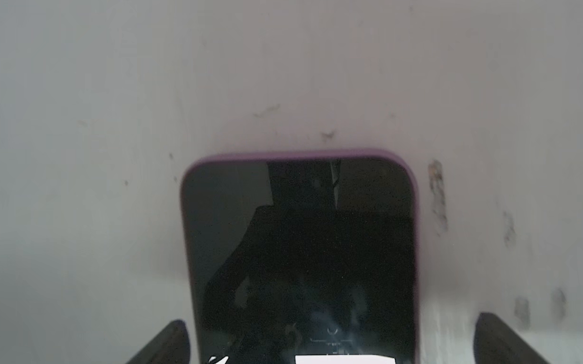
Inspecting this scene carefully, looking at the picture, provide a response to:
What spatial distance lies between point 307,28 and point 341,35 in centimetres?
1.1

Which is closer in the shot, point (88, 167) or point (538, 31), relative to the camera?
point (538, 31)

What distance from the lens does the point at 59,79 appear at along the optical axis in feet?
0.37

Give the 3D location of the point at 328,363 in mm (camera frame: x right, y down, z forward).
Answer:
(13, 54, 105)

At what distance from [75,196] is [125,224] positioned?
0.069ft

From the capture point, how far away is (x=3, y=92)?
11.9 cm

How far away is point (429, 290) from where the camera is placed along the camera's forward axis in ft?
0.33

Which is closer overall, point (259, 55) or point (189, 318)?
point (259, 55)

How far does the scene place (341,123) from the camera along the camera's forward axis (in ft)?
0.32

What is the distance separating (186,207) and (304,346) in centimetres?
5.6

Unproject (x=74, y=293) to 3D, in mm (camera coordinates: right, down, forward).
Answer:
(-80, 39, 129)

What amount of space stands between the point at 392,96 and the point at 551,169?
5.0cm

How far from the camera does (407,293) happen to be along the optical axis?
0.10 meters

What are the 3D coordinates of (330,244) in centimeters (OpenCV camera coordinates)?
(1.3, 1.8, 9.8)

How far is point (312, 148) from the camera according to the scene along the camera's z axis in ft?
0.33

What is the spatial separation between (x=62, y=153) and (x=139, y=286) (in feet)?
0.17

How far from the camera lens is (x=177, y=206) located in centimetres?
11.3

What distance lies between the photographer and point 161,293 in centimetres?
12.1

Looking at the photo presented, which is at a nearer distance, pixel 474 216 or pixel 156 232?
pixel 474 216

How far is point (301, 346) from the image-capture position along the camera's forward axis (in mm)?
106

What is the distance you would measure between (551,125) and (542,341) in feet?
0.21
